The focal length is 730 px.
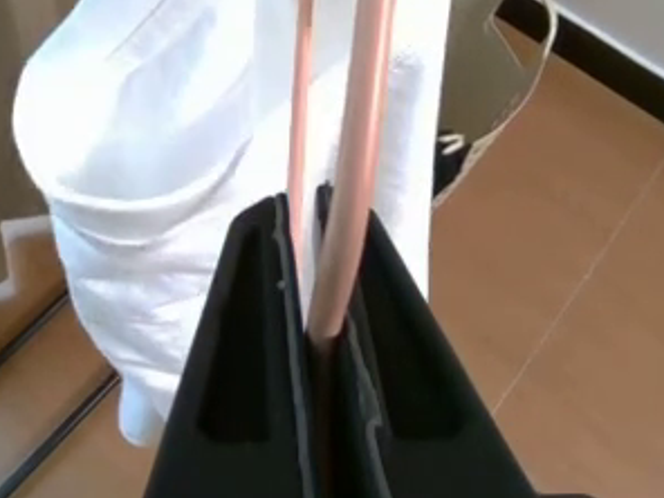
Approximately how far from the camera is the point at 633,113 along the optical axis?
1528 mm

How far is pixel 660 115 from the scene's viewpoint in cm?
146.9

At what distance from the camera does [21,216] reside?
1.174m

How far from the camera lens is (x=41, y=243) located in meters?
1.236

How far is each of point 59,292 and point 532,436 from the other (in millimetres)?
804

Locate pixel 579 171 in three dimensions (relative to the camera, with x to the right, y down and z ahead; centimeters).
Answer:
(46.3, -14.6, 144.4)

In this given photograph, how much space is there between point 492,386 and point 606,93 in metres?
0.693

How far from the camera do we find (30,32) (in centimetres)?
85.9

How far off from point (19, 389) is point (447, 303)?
2.373ft

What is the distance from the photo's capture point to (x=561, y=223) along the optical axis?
4.542 ft

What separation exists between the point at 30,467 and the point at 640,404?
0.967 meters

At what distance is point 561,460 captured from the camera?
1.175 meters

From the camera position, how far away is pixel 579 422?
3.965ft

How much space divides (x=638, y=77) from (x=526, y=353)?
59.0 cm

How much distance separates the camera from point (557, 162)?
1.447 m

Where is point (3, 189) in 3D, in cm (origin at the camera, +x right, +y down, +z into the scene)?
(-51.5, -9.3, 109.3)

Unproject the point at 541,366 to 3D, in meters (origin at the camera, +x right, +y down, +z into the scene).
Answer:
(0.339, 0.194, 1.244)
